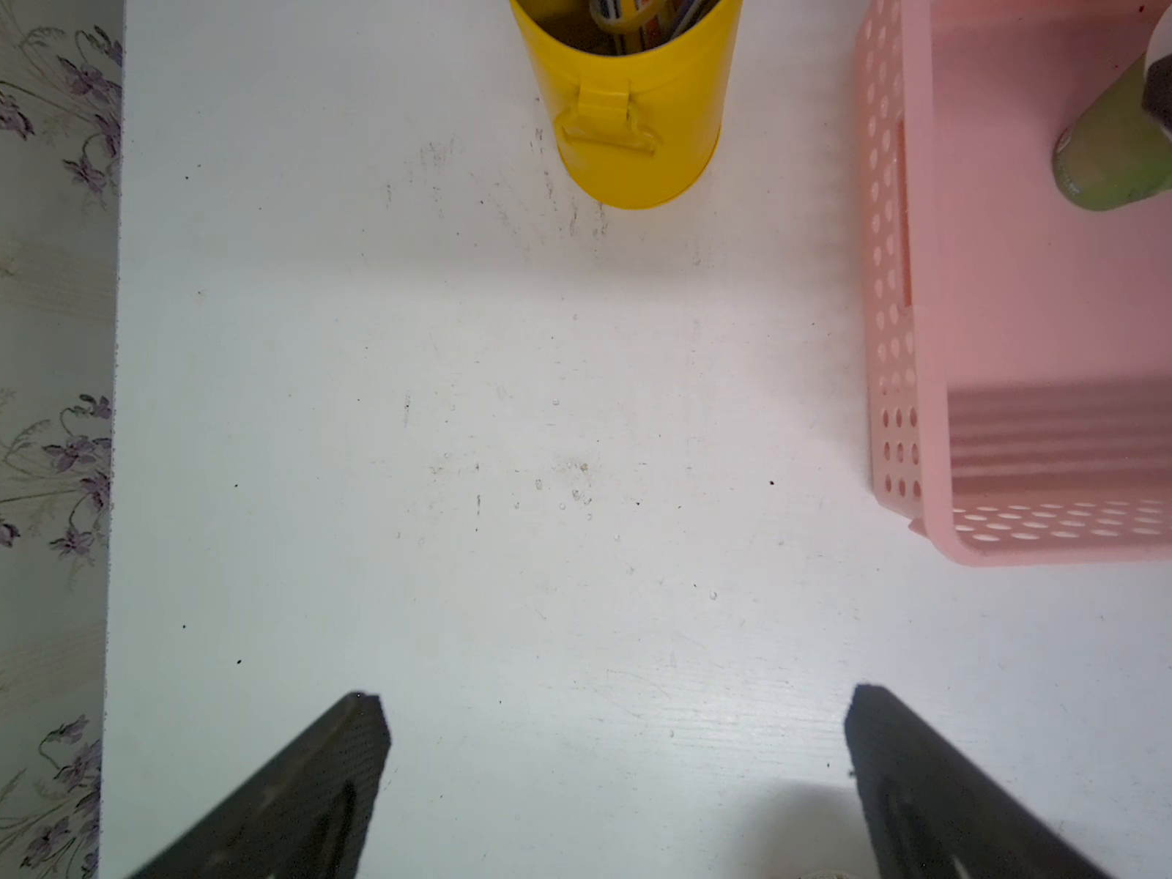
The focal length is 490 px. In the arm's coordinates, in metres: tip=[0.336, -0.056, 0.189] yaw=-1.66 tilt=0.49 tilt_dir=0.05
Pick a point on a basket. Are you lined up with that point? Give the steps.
Basket: at (1097, 419)
Where the gripper would land: (644, 533)
Gap right in the picture: about 0.234 m
Gap up in the picture: about 0.057 m
Picture right, in the arm's axes = (cos(yaw), sin(yaw)) = (cos(-1.66), sin(-1.66)) = (-0.089, -0.996)
Picture up, in the arm's axes = (-sin(yaw), cos(yaw)) = (0.996, -0.089)
Move = gap right * picture right + gap up * picture up = 0.234 * (-0.089, -0.996) + 0.057 * (0.996, -0.089) = (0.036, -0.238) m
Goal = tip + move = (0.336, -0.056) + (0.036, -0.238) = (0.372, -0.294) m
Distance to move = sqrt(0.036^2 + (-0.238)^2) = 0.241 m
Lined up (within 0.02 m)? 0.241 >= 0.02, so no
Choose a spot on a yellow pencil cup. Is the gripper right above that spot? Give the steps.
Yellow pencil cup: at (633, 108)
Where the gripper would land: (644, 533)
Gap right in the picture: about 0.001 m
Gap up in the picture: about 0.163 m
Picture right, in the arm's axes = (cos(yaw), sin(yaw)) = (cos(-1.66), sin(-1.66)) = (-0.089, -0.996)
Picture up, in the arm's axes = (-sin(yaw), cos(yaw)) = (0.996, -0.089)
Move = gap right * picture right + gap up * picture up = 0.001 * (-0.089, -0.996) + 0.163 * (0.996, -0.089) = (0.162, -0.016) m
Goal = tip + move = (0.336, -0.056) + (0.162, -0.016) = (0.498, -0.072) m
Distance to move = sqrt(0.162^2 + (-0.016)^2) = 0.163 m
Lined up (within 0.02 m)? 0.163 >= 0.02, so no
